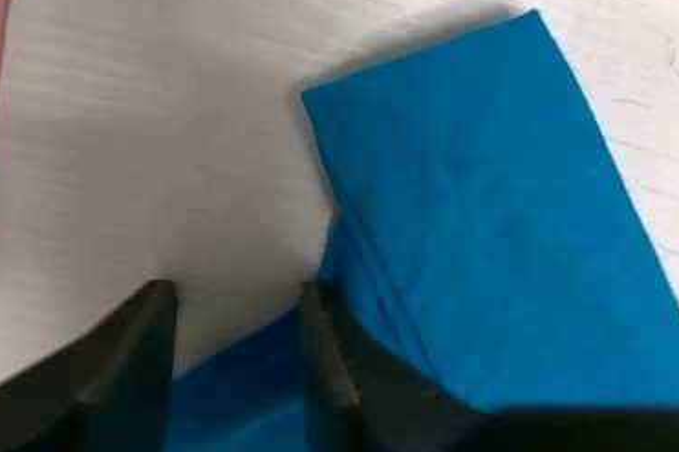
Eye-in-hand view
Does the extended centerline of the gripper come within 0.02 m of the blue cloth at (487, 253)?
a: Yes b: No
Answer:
b: No
